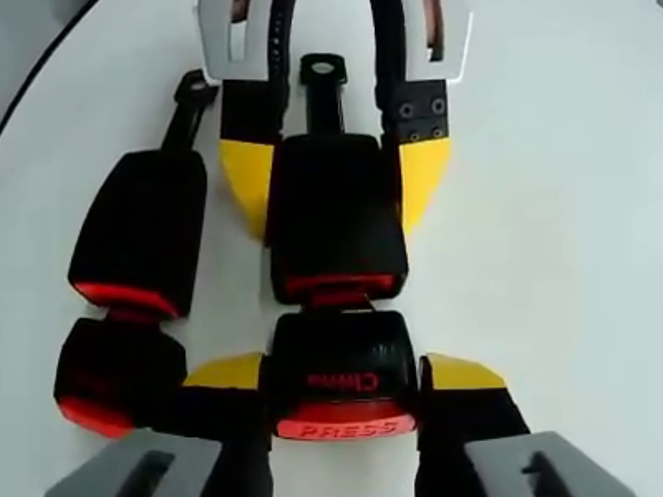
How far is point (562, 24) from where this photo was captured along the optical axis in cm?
27.0

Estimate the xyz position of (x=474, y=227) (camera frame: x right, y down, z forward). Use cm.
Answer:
(7.0, -0.9, 16.3)

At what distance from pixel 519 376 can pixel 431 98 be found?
0.122 meters

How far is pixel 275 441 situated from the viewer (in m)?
0.121

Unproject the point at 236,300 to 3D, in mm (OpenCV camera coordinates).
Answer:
(-40, 22, 144)

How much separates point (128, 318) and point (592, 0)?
0.680 m

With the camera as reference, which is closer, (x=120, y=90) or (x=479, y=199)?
(x=479, y=199)

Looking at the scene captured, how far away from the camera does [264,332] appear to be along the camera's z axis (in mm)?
138

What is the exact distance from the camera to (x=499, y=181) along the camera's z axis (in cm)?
17.5

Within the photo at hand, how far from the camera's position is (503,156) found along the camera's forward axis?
0.183 metres

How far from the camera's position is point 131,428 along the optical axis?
0.093 meters

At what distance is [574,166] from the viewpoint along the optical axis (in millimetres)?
184

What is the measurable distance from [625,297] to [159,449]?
8.74 inches

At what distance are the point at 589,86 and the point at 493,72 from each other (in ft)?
0.357

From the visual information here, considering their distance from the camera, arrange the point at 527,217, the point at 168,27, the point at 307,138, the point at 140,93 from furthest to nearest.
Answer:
the point at 168,27 → the point at 140,93 → the point at 527,217 → the point at 307,138

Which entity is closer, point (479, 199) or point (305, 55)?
point (479, 199)

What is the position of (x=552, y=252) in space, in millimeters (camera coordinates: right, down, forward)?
(116, 5, 159)

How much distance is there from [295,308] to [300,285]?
0.025m

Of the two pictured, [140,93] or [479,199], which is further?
[140,93]

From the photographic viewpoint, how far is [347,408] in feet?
0.334

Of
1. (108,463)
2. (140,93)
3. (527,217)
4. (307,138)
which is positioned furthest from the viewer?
(140,93)

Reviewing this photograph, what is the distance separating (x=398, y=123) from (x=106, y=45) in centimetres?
27.8

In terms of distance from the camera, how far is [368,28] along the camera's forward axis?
22.9 centimetres
